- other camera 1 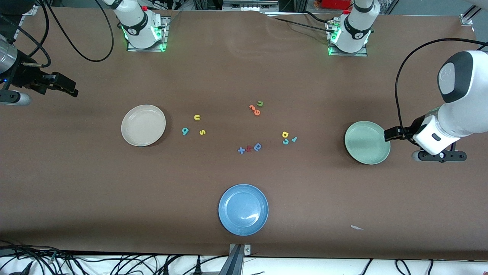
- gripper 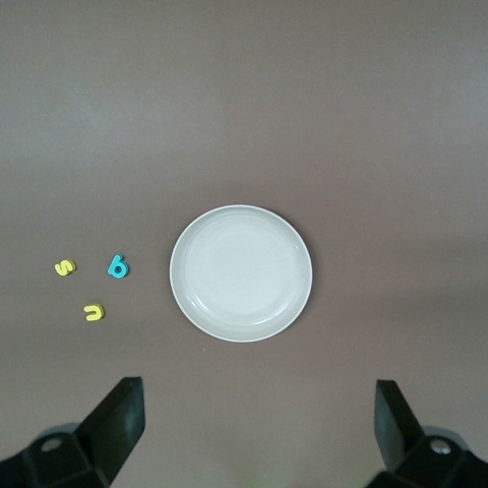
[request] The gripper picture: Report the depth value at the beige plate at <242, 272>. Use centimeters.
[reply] 56.8 cm
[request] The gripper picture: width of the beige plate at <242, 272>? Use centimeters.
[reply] 20.0 cm
